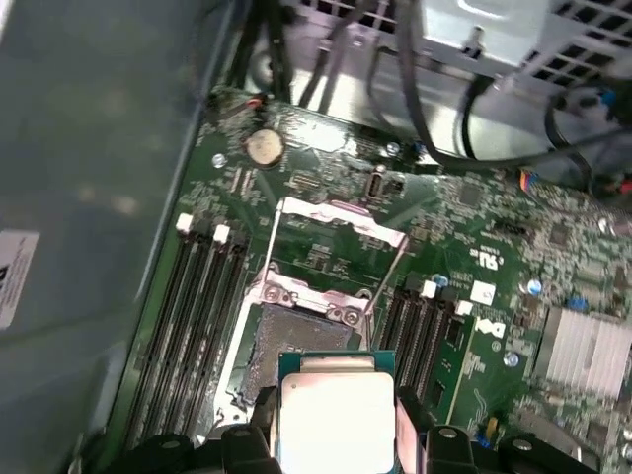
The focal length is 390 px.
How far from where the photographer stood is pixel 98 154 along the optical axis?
0.14m

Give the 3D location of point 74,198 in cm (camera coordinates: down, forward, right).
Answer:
(-1.5, 13.1, -8.1)

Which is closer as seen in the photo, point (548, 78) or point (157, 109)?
point (157, 109)

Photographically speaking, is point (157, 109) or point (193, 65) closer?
point (157, 109)

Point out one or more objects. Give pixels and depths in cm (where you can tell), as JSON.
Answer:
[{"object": "open socket", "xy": [293, 347]}, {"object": "cpu", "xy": [336, 419], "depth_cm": 14.3}]

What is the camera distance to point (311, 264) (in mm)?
225

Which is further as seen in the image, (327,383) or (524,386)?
(524,386)

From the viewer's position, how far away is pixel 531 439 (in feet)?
0.34

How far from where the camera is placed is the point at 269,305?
21.9 cm

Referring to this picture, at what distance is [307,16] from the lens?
24.4 centimetres

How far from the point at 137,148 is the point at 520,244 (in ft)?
0.69

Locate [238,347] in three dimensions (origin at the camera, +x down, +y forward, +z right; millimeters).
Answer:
(59, 220, -43)

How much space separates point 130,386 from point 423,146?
215 millimetres

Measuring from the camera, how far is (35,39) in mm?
93

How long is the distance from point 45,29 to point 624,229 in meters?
0.29

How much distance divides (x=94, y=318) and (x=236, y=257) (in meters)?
0.08

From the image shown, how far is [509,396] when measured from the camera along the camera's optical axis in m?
0.23

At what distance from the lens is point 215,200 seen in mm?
225
